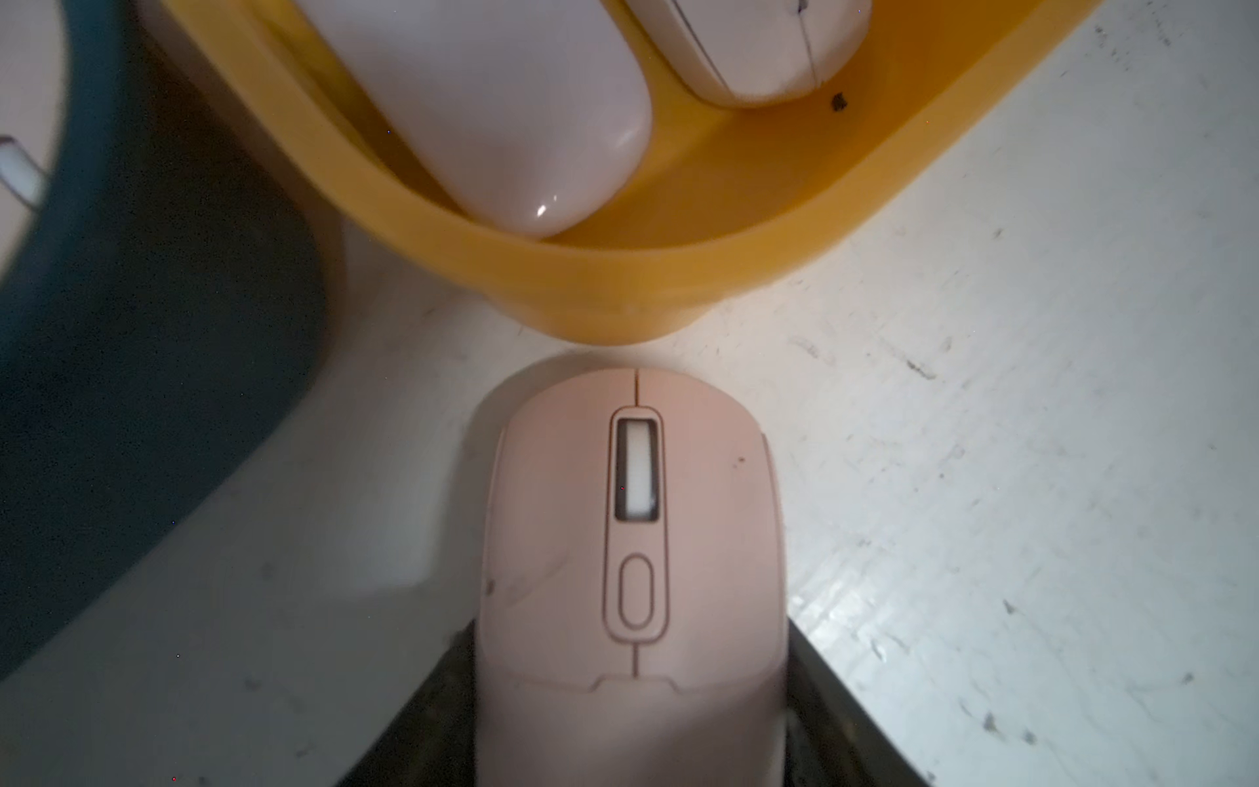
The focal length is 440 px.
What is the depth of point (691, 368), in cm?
11.5
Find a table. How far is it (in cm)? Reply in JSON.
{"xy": [1022, 408], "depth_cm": 11.9}
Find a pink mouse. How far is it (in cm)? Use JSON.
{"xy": [633, 545], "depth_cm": 7.6}
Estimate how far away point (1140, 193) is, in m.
0.132
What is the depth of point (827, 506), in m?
0.111
